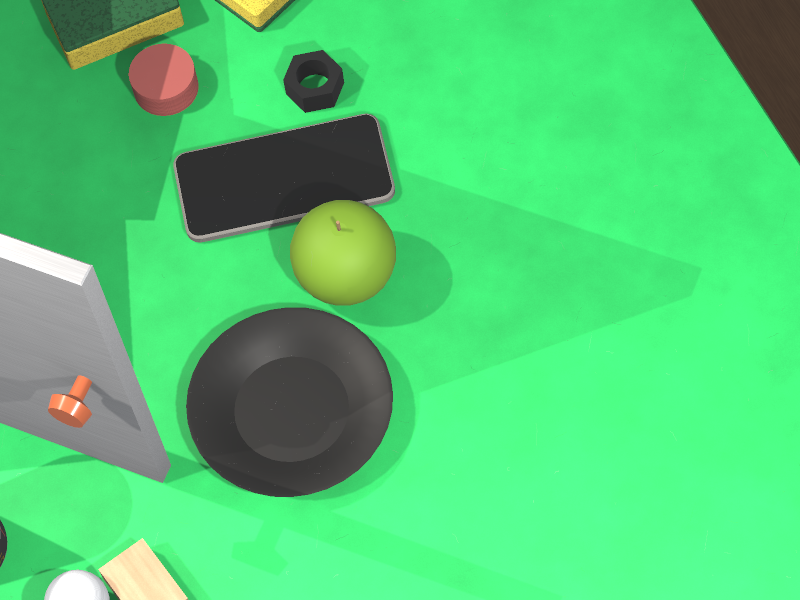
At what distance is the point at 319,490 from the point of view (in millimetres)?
1486

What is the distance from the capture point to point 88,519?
1506 millimetres

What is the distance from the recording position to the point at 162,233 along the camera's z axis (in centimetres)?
160.3

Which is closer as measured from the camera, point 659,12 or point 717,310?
point 717,310

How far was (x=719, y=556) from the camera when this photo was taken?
4.818 feet

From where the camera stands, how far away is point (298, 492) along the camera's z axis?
1486 mm

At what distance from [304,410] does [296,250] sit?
0.363 ft

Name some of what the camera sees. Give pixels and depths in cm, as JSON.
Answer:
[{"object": "nut", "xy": [309, 68], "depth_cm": 164.8}, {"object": "phone", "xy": [281, 176], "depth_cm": 160.9}]

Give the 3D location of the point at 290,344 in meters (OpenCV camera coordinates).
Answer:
(-0.077, 0.031, 1.548)

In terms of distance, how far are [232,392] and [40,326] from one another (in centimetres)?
23.2

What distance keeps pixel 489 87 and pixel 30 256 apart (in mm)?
494

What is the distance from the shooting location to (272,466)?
1508 millimetres

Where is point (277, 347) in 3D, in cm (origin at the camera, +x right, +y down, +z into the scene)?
(-8.6, 3.3, 154.8)

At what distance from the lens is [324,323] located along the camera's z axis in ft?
5.068

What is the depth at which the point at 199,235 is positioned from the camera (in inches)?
62.63

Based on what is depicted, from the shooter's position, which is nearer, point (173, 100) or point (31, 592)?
point (31, 592)

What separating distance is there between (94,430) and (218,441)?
9.1cm
